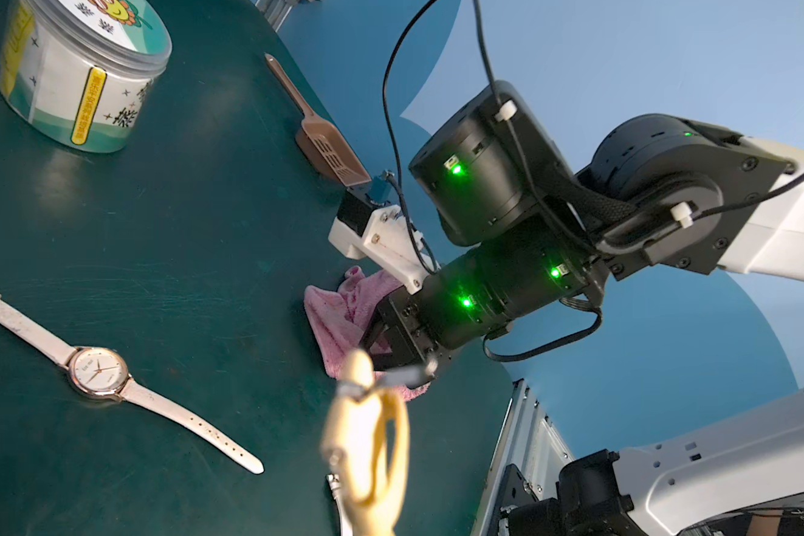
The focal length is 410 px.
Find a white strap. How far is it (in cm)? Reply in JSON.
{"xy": [134, 392], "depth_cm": 24.6}
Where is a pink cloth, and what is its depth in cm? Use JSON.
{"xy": [341, 309], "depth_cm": 40.1}
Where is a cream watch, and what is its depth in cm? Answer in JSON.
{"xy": [93, 364], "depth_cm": 23.7}
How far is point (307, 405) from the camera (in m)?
0.344
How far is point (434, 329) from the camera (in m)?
0.295
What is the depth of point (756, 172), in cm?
20.0
